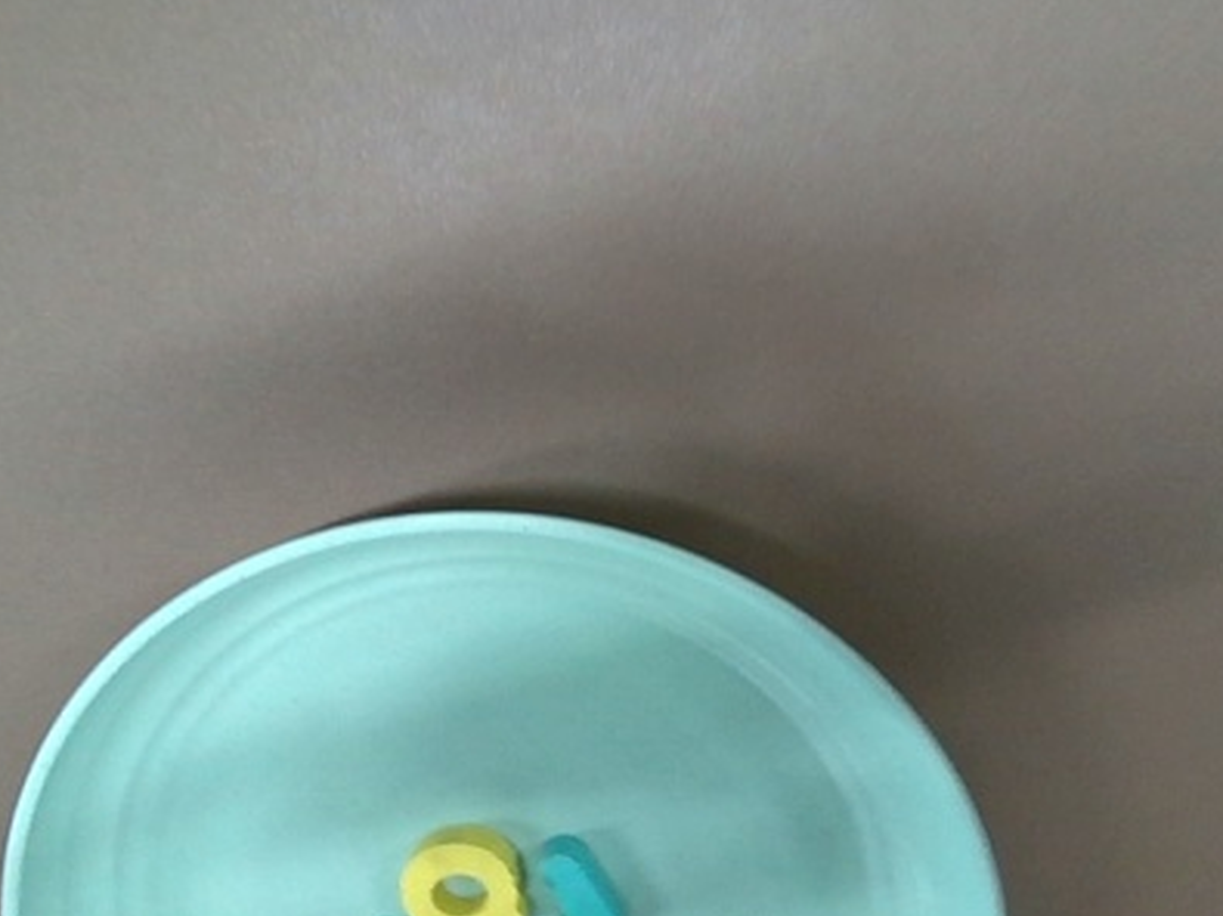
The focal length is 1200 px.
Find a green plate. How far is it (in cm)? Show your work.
Pixel: (224, 719)
Edge pixels: (1, 909), (1001, 909)
Apparent span = 1001 − 1 = 1000 px
Actual span ≈ 19.2 cm
Distance from the camera = focal length × actual span ÷ apparent span = 1200 × 19.2 ÷ 1000 = 23.0 cm
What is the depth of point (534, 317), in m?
0.22
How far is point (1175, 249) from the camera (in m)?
0.21
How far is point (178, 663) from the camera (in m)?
0.22
